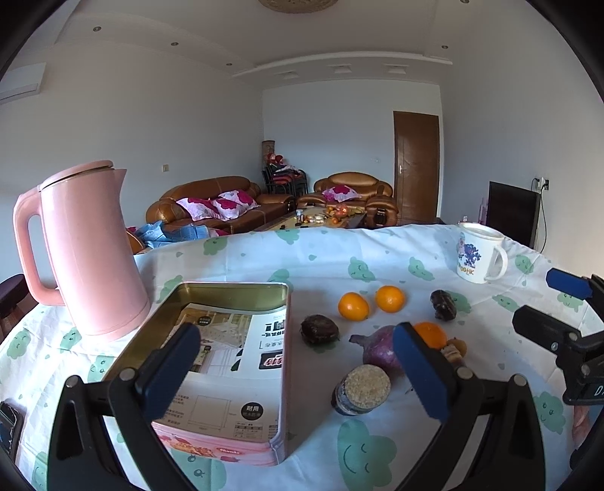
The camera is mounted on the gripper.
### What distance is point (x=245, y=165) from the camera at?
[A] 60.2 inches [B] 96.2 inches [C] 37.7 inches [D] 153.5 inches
D

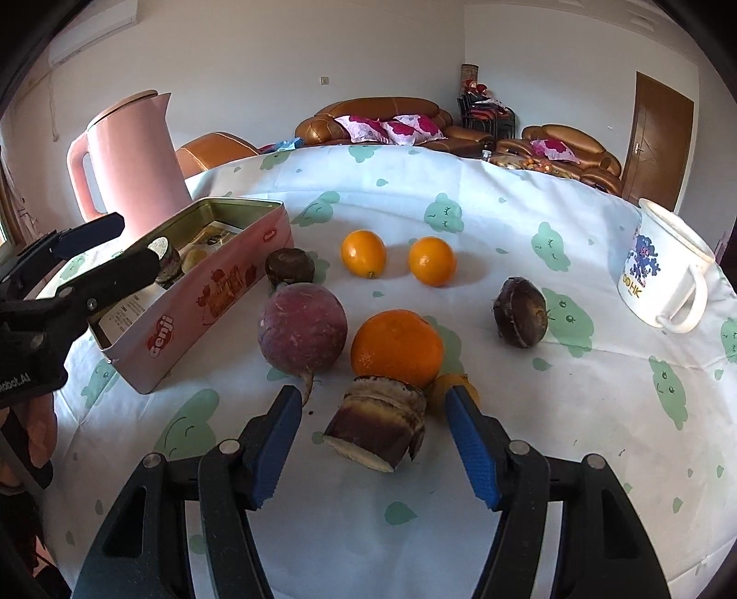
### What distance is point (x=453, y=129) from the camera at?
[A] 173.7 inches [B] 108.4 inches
B

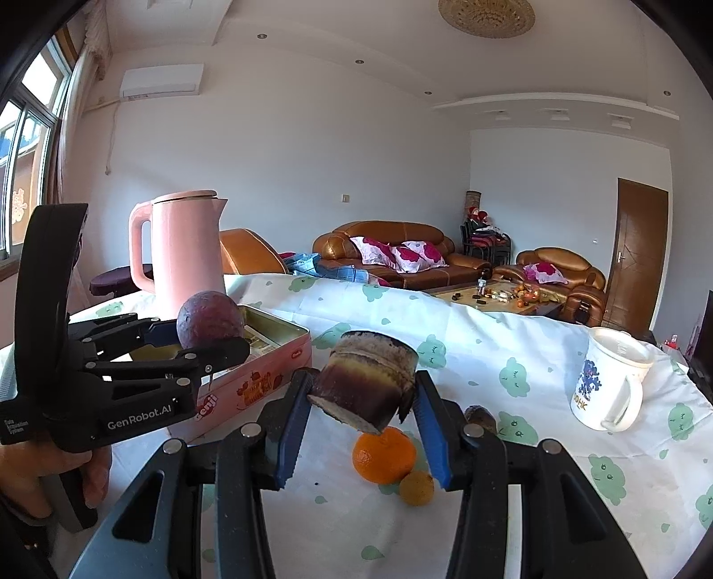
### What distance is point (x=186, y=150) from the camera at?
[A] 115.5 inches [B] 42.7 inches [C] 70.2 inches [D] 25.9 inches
C

